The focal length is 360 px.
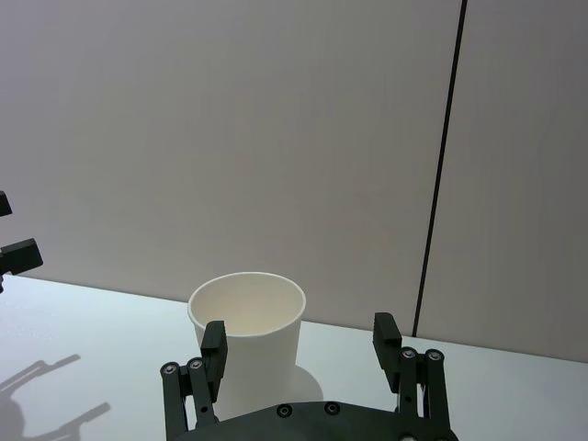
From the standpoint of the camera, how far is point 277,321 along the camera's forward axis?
0.315 m

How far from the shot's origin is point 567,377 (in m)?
0.338

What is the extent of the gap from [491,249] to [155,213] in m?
0.374

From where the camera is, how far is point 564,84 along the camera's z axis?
0.962ft

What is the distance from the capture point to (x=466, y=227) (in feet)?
1.162

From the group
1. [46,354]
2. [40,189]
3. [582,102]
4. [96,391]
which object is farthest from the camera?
[40,189]

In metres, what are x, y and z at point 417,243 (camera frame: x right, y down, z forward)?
(0.130, 0.023, 0.372)

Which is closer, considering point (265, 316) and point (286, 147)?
point (265, 316)

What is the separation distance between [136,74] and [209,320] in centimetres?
27.0

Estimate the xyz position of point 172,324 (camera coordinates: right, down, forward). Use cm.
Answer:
(-14.7, 12.8, 44.4)

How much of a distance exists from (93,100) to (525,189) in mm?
456

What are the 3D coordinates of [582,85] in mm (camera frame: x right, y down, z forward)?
(236, -109, 291)

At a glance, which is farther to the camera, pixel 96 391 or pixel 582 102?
pixel 96 391

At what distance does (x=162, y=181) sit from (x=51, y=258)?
8.91 inches

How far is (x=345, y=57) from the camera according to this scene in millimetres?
327

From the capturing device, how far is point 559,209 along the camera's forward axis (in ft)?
1.073

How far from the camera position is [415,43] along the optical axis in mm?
310

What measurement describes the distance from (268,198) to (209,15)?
18.8 cm

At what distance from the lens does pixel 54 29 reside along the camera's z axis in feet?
1.261

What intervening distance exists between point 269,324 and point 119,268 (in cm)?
27.0

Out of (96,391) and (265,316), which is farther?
(96,391)

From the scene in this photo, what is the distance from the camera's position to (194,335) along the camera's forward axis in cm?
42.8

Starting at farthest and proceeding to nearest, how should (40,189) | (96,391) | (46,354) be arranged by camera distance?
(40,189) → (46,354) → (96,391)
